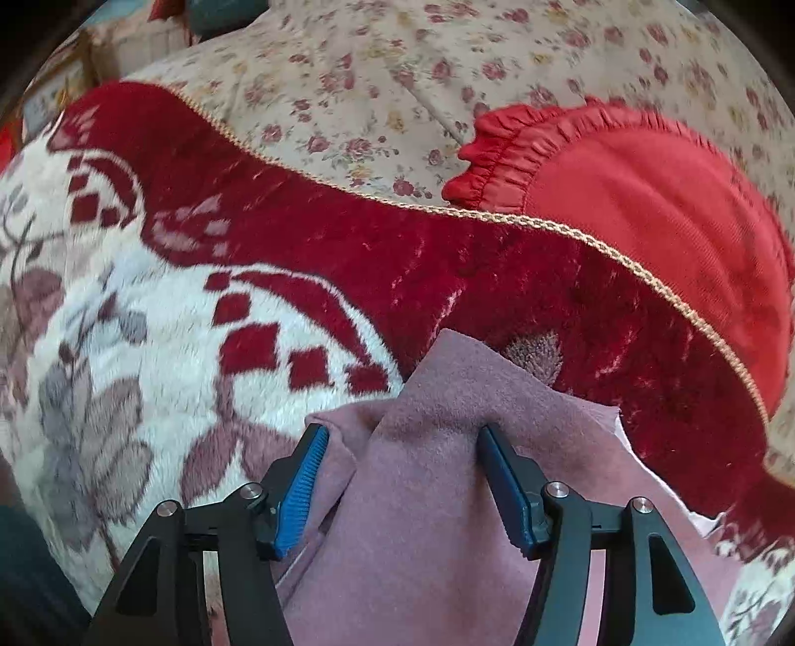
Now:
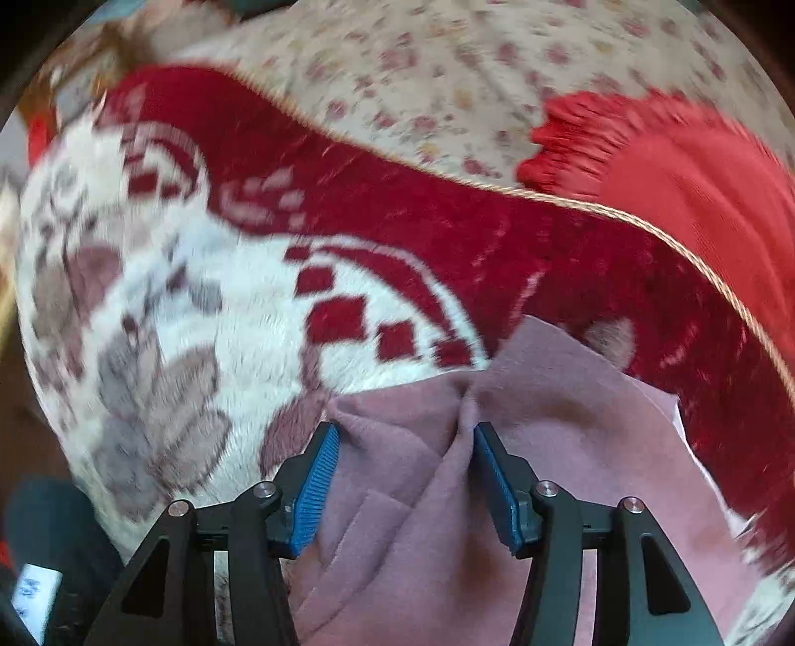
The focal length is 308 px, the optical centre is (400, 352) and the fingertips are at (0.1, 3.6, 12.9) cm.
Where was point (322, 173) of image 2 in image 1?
[249, 199]
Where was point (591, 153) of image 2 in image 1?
[518, 165]
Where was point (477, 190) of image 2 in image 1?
[400, 209]
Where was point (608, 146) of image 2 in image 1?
[536, 157]
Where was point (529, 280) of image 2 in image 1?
[447, 298]
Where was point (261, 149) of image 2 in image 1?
[194, 174]
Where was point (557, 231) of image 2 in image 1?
[479, 246]
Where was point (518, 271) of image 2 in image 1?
[437, 290]
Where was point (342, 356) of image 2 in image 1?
[254, 385]
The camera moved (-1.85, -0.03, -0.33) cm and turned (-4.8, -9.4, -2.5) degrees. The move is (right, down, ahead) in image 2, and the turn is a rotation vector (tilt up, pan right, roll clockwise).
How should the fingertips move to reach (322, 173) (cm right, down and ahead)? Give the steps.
Match in image 1: (249, 199)
Lens distortion: too large to triangulate
Depth by eye ≈ 20.6 cm
Right of the camera ≈ -6.1 cm
Down from the camera ≈ -14.0 cm
Offset = (right, down, depth) - fingertips = (-6.1, -14.0, 20.6) - (0.1, 3.6, 12.9) = (-6.2, -17.6, 7.7) cm
Would the fingertips close on that exact spot? no
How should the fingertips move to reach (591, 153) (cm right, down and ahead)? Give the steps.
Match in image 1: (518, 165)
Lens distortion: too large to triangulate
Depth by eye ≈ 14.8 cm
Right of the camera ≈ 13.2 cm
Down from the camera ≈ -13.7 cm
Offset = (right, down, depth) - fingertips = (13.2, -13.7, 14.8) - (0.1, 3.6, 12.9) = (13.1, -17.3, 1.9) cm
Would the fingertips close on that exact spot? no
